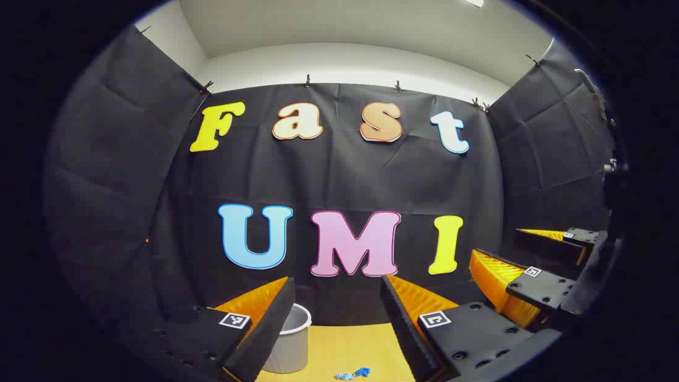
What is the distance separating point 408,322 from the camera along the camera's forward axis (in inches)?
2.41

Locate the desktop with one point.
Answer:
(342, 348)

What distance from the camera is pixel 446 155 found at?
22.65 inches

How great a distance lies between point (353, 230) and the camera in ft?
1.79

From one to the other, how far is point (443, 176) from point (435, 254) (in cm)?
28.5

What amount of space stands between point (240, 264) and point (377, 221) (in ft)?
1.49

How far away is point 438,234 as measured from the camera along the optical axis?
1.787 feet

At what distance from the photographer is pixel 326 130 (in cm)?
57.6

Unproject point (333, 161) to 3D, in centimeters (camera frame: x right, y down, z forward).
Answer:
(-1.9, -9.8, 56.4)

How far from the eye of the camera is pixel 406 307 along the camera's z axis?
0.07m

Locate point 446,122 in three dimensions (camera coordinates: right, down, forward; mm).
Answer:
(391, -284, 596)

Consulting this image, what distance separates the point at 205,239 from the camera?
0.52 metres

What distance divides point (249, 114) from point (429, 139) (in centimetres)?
62.6

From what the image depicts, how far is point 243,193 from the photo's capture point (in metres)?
0.55

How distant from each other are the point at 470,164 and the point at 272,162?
0.66m
